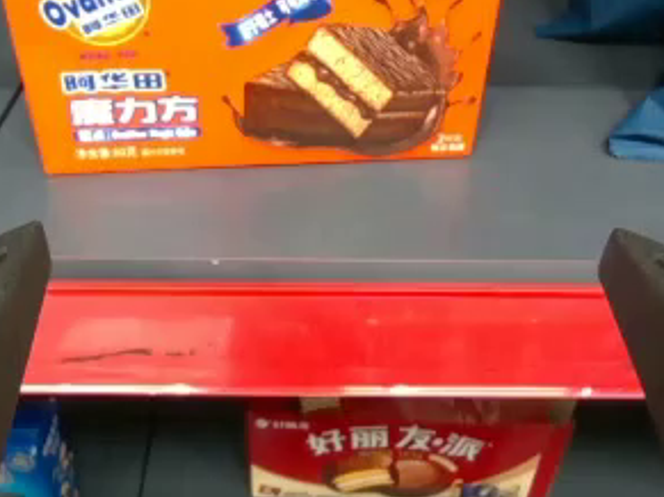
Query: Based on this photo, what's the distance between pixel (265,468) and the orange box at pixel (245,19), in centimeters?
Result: 39.9 centimeters
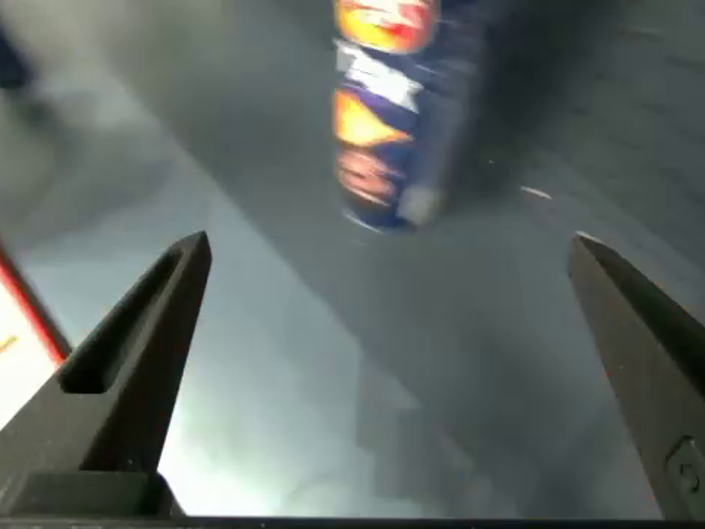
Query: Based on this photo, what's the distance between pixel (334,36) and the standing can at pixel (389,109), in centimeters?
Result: 20.8 centimeters
